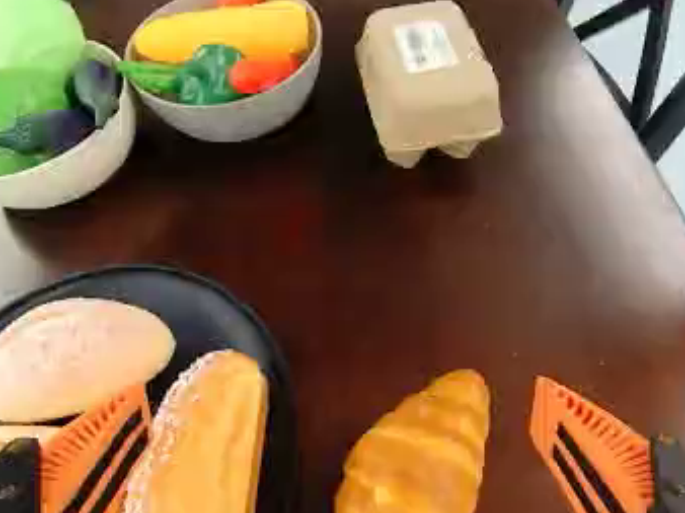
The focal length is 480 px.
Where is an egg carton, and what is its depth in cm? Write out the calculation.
Location: (428, 80)
Endpoints: (365, 98), (491, 66)
Size in pixels = √((491 − 365)² + (98 − 66)²) = 130 px
Actual size ≈ 9.7 cm
Distance = focal length × actual size / size in pixels = 480 × 9.7 / 130 = 35.8 cm
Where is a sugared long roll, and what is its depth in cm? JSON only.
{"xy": [197, 503], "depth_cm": 22.3}
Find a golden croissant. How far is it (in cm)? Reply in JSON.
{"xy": [408, 503], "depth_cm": 23.0}
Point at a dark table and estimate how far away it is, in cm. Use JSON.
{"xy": [586, 295], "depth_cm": 32.8}
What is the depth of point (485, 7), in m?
0.51
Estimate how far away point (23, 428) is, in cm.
28.0
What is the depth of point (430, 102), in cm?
35.1
